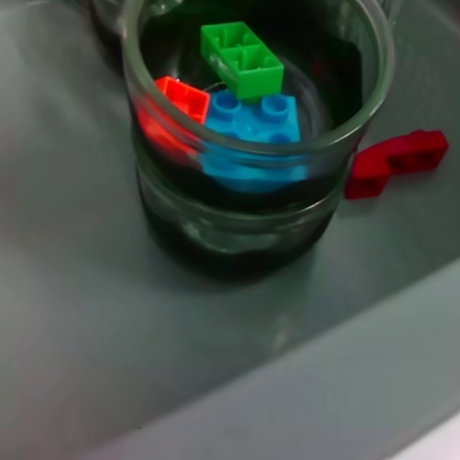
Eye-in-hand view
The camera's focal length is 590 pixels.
To grasp the block seen at [236, 54], what opening width is needed? about 1.8 centimeters
How long does the block seen at [236, 54] measure from end to end? about 3.2 centimeters
